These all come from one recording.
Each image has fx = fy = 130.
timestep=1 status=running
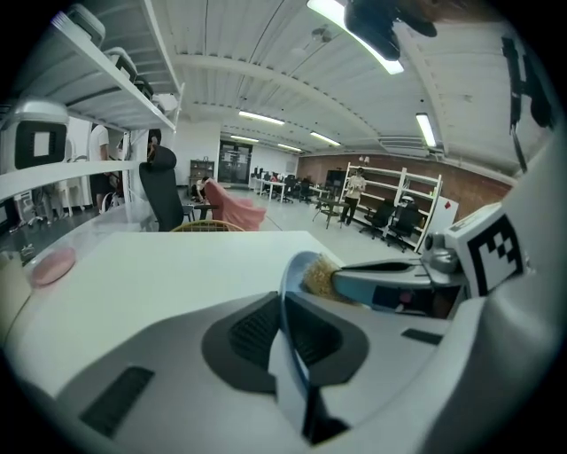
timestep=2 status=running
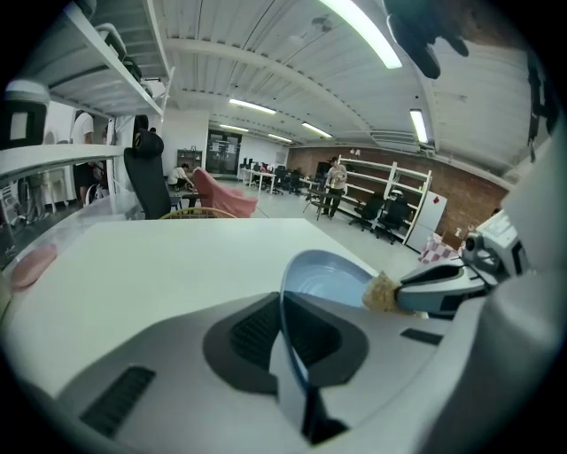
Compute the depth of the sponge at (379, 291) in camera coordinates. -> 0.13 meters
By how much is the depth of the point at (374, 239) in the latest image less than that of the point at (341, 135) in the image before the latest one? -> 1.05 meters
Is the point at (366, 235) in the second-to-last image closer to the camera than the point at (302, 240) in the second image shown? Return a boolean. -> False
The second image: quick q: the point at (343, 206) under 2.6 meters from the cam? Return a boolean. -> False
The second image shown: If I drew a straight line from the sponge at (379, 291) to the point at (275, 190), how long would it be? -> 5.47 meters
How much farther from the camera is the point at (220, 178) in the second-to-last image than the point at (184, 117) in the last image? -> 2.26 meters
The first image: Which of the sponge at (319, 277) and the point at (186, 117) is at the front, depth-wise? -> The sponge at (319, 277)
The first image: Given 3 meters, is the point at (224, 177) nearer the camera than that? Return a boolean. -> False
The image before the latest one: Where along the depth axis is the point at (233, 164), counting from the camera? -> 5.23 meters
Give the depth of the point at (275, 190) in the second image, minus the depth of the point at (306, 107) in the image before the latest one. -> 2.69 meters
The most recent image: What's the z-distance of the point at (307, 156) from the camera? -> 5.51 meters
